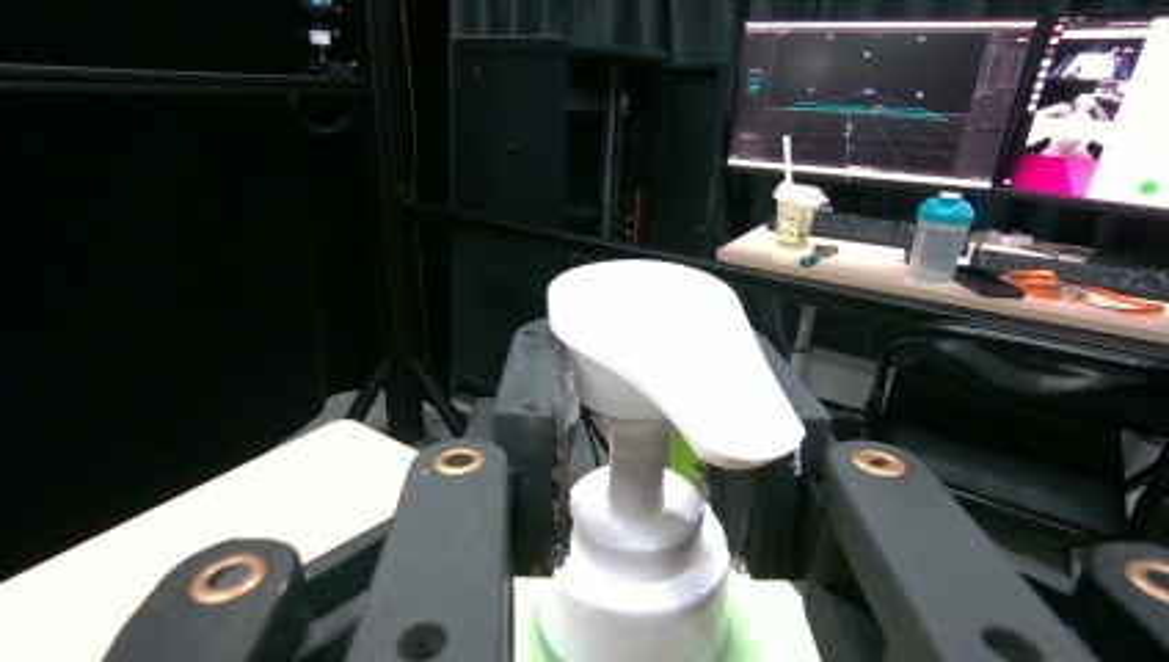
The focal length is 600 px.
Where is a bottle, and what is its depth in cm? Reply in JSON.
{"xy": [944, 213], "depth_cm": 103.4}
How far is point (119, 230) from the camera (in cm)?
118.5
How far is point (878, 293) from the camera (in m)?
1.02
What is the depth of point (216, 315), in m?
1.41
